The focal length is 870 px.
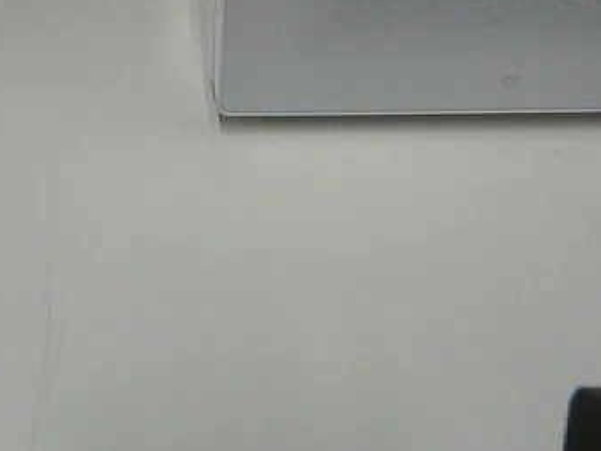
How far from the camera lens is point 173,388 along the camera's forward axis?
41.9 cm

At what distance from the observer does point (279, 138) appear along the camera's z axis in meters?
0.55

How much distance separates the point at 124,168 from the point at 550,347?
261 millimetres

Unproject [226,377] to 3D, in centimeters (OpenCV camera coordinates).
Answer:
(-3.7, 7.6, 42.7)

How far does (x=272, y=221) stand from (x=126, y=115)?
0.13 m

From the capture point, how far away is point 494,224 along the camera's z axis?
516 millimetres

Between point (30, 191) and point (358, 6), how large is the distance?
0.708 feet

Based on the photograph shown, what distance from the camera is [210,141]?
1.783 ft

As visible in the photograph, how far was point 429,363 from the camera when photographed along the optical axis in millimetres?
445

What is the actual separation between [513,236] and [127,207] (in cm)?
22.2

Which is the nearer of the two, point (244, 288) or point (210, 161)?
point (244, 288)

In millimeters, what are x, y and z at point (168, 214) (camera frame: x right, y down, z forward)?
(-76, -7, 498)

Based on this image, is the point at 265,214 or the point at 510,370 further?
the point at 265,214

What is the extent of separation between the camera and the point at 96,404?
0.41m

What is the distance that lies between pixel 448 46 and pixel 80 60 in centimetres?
24.4

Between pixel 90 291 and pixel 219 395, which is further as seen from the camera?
pixel 90 291

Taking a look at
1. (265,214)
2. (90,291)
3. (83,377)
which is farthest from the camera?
(265,214)

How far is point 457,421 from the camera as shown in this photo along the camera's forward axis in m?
0.42

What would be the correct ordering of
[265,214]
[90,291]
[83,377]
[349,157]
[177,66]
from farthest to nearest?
[177,66], [349,157], [265,214], [90,291], [83,377]

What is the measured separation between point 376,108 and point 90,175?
183 millimetres

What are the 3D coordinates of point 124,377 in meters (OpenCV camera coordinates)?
(-0.087, 0.075, 0.420)

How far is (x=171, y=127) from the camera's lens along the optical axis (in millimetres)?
549

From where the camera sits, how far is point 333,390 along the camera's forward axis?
428 mm
